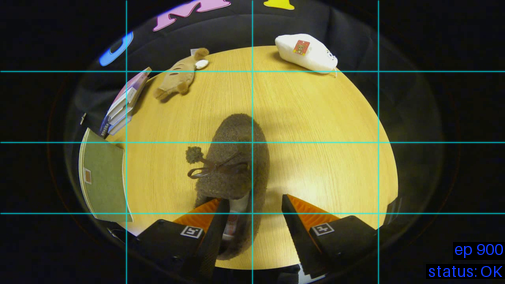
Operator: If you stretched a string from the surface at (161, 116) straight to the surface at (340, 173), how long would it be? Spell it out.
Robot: Forty-six centimetres.
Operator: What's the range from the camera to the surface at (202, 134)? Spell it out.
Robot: Twenty-four centimetres.
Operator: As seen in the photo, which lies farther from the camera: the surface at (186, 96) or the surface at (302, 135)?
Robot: The surface at (186, 96).
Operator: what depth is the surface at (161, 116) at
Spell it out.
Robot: Twenty-eight centimetres.
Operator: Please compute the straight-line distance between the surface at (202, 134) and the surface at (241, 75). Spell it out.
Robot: Twenty-one centimetres.
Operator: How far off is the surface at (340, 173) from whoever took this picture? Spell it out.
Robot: Nineteen centimetres.
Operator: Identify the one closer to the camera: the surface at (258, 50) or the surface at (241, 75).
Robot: The surface at (241, 75).
